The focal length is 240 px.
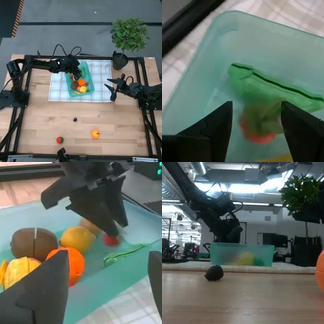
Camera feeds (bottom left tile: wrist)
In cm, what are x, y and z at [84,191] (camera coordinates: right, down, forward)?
(0.5, -6.9, 31.4)

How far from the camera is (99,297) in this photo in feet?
0.904

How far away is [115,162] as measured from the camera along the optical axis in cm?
37.4

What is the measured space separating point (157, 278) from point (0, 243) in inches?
12.08

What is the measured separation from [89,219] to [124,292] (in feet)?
0.365

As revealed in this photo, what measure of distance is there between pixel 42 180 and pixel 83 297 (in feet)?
1.560

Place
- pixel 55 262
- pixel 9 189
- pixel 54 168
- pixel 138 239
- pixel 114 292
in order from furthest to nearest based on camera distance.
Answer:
pixel 54 168 > pixel 9 189 > pixel 138 239 > pixel 114 292 > pixel 55 262

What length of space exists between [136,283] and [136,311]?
0.049 metres

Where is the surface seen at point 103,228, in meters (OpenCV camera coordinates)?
(0.033, -0.022, 0.345)

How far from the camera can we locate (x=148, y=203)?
100.11 inches

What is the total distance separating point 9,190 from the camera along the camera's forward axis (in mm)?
574

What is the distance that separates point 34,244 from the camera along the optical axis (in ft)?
1.058

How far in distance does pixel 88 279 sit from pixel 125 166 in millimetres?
234

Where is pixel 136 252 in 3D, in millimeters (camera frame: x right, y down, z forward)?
(66, 11, 280)

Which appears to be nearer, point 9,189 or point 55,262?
point 55,262

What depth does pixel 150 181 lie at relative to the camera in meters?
3.146

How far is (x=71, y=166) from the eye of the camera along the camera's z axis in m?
0.331

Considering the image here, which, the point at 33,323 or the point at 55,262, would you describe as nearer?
the point at 33,323

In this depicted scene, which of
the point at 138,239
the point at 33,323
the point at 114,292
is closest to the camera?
the point at 33,323

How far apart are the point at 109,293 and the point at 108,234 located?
95 millimetres

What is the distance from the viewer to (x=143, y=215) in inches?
14.97

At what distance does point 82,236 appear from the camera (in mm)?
355

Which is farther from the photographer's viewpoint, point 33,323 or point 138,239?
point 138,239
